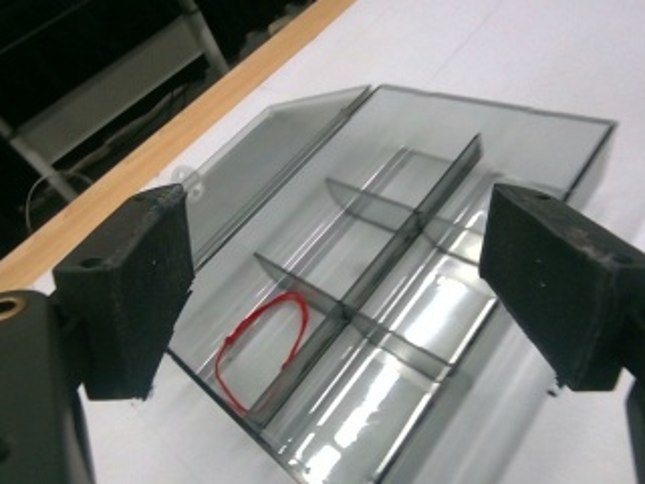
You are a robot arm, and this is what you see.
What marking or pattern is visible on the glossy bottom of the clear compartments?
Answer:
Bright white streaks of reflected light run across it.
Can you tell how far the divider seen at (371, 273) is from the camera? [centimeters] Leave out the unit.
Answer:
20.6
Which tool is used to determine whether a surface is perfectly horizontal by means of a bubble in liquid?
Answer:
A spirit level.
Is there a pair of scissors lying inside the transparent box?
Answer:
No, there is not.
Q: distance between pixel (309, 337) and the divider seen at (371, 273)? [centimeters] Leave out the unit.
Answer:
4.2
Depth estimate for pixel (309, 337), please. [centimeters] Leave out the unit.
Answer:
19.1
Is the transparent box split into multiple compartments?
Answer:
Yes, it is.
